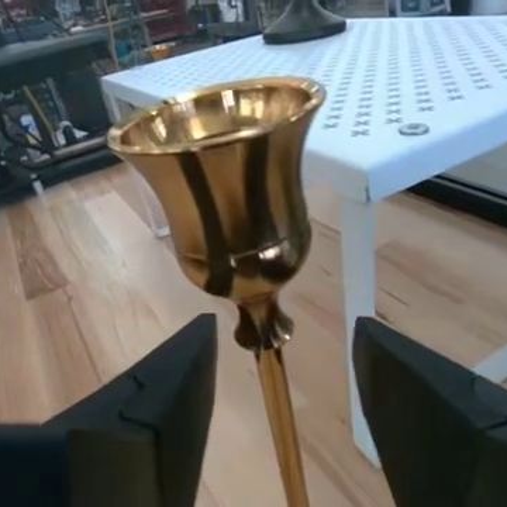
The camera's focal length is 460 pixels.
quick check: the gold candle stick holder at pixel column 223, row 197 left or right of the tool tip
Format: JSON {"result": "left"}
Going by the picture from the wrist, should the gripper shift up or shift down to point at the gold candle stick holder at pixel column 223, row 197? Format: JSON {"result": "up"}
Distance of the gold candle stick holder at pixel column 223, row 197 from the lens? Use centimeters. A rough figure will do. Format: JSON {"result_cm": 7}
